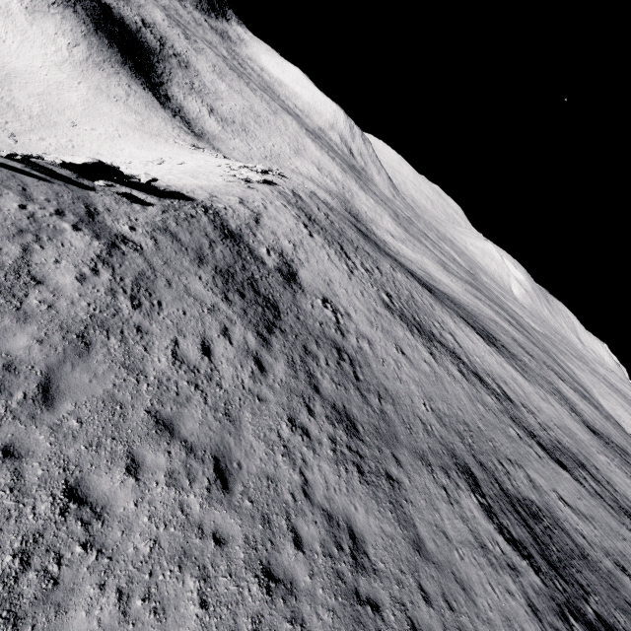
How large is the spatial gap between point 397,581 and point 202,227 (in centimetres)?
1587

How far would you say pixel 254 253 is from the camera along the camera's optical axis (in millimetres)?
17484

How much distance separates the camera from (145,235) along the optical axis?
1272 centimetres

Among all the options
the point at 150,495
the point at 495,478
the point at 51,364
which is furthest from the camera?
the point at 495,478

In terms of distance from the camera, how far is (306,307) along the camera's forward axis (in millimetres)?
16672

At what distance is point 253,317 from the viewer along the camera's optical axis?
13055 mm

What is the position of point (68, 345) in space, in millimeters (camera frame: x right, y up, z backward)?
(-5911, -720, -7551)

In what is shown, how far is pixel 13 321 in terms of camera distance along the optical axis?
23.5 ft

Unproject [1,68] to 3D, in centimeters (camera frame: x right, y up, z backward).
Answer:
(-4905, 3858, -4928)

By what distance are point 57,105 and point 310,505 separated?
71088 millimetres

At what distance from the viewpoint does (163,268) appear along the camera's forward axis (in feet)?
38.5

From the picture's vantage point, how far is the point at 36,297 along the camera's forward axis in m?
7.94

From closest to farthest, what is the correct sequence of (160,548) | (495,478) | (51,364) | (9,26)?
(160,548)
(51,364)
(495,478)
(9,26)

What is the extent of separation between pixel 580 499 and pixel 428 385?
1280 cm

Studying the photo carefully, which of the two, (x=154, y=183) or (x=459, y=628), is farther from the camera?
(x=154, y=183)

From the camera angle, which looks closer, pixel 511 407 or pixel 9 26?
pixel 511 407

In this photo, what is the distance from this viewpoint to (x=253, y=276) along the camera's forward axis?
51.0ft

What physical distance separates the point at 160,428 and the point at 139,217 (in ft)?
33.4

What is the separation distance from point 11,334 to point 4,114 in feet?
199

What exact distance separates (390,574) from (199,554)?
17.2 ft

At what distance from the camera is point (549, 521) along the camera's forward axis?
15773 millimetres

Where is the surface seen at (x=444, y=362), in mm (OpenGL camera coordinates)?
(9966, -3627, -24438)

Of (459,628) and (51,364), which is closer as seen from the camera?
(51,364)
